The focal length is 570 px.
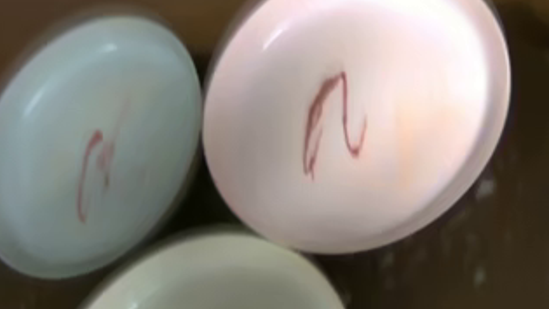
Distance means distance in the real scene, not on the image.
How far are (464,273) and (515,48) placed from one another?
144mm

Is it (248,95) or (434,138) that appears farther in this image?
(248,95)

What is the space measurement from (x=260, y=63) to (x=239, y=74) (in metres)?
0.015

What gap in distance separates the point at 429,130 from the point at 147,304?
195mm

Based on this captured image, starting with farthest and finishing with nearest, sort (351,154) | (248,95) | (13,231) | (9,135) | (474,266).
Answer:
(9,135)
(13,231)
(248,95)
(351,154)
(474,266)

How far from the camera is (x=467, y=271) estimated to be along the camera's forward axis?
279mm

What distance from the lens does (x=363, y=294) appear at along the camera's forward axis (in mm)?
299

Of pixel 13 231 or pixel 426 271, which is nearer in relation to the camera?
pixel 426 271

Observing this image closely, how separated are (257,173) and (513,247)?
15.7 cm

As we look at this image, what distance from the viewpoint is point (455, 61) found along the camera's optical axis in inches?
12.95

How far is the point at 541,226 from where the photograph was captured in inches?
10.78

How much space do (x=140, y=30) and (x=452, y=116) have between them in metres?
0.236

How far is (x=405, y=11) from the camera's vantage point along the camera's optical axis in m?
0.355

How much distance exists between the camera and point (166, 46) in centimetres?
42.3

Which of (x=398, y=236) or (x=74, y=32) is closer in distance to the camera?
(x=398, y=236)

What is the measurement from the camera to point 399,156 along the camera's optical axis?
325 mm

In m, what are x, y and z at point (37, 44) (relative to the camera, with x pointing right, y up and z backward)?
(-0.202, 0.093, -0.549)

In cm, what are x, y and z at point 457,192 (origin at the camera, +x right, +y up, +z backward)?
(9.7, -2.0, -29.0)

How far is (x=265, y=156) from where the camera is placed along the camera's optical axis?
35.8 centimetres

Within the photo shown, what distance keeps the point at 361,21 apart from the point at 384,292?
0.174m

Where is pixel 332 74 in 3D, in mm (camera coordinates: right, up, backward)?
(38, 50, -364)

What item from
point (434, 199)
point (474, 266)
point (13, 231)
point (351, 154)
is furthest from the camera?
point (13, 231)

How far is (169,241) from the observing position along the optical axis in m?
0.353
